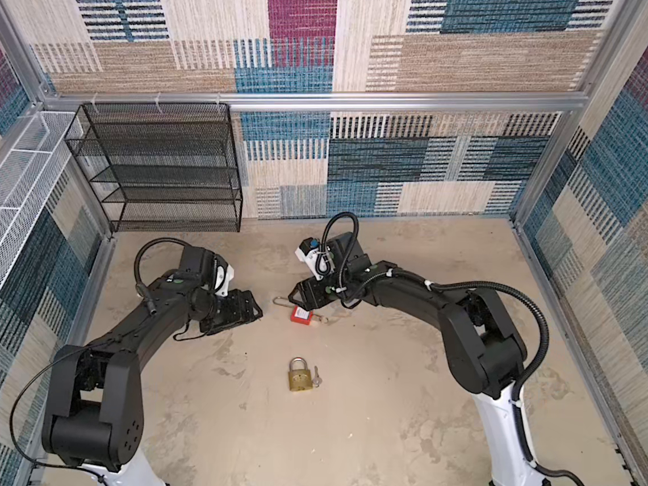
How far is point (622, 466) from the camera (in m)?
0.832
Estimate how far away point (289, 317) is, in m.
1.014
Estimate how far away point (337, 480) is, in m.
0.801
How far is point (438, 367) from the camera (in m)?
0.947
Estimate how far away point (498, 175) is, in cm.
118.4
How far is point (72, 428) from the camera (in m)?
0.467
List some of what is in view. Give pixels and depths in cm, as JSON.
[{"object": "black wire mesh shelf rack", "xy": [152, 166], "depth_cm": 112.7}]
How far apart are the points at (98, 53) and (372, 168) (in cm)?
69.2
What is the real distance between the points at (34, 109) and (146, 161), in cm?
26.4
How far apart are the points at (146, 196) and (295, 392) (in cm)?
67.5
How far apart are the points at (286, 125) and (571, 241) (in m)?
0.755
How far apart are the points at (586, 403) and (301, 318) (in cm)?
62.6
